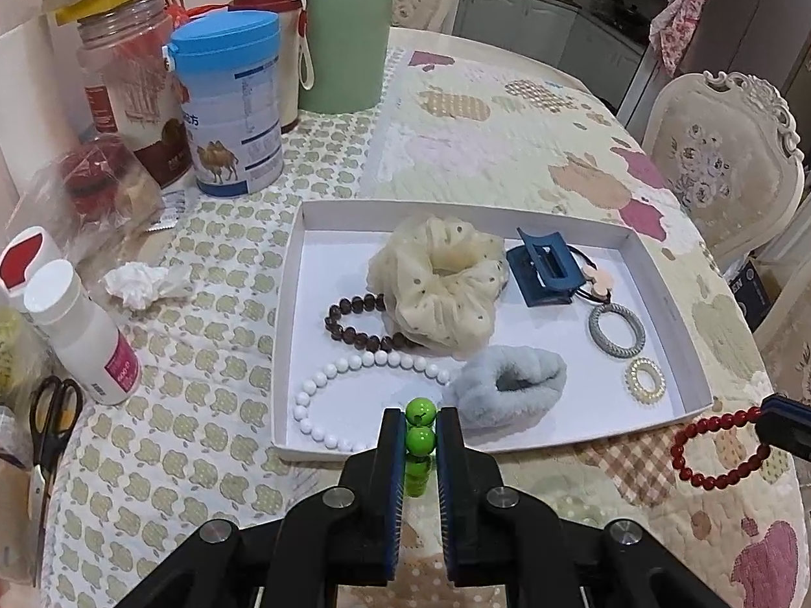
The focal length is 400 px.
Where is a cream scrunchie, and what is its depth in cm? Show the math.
Location: (435, 277)
Edges: (369, 264), (499, 298)
Size in pixels = sqrt((499 - 369)^2 + (298 - 264)^2) = 134 px
Real size ≈ 9.8 cm
Distance = focal length * real size / size in pixels = 400 * 9.8 / 134 = 29.3 cm
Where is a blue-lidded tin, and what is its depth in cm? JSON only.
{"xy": [228, 102], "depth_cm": 27.6}
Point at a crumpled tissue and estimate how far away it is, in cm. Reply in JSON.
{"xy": [137, 280], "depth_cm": 25.1}
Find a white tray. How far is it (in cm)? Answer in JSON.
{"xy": [286, 297], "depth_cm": 27.4}
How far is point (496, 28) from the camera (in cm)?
255.1
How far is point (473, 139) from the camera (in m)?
0.481
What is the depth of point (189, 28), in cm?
23.3
